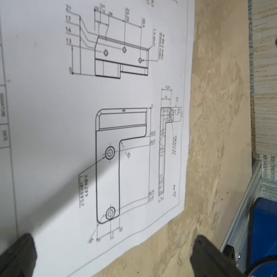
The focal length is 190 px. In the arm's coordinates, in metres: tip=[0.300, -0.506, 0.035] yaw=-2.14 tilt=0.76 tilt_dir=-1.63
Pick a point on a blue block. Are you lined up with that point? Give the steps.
Blue block: at (271, 238)
Going straight down, the gripper lands at: (85, 224)
Offset right in the picture ≈ 0.410 m
Offset up in the picture ≈ -0.170 m
Picture right, in the arm's axes = (cos(yaw), sin(yaw)) = (cos(-2.14), sin(-2.14)) = (-0.539, -0.842)
Picture up, in the arm's axes = (-sin(yaw), cos(yaw)) = (0.842, -0.539)
Move = offset right * picture right + offset up * picture up = 0.410 * (-0.539, -0.842) + (-0.170) * (0.842, -0.539) = (-0.364, -0.254) m
Goal = tip + move = (0.300, -0.506) + (-0.364, -0.254) = (-0.064, -0.760) m
Length of the move = sqrt((-0.364)^2 + (-0.254)^2) = 0.444 m
Lined up (within 0.02 m)? 0.444 >= 0.02, so no
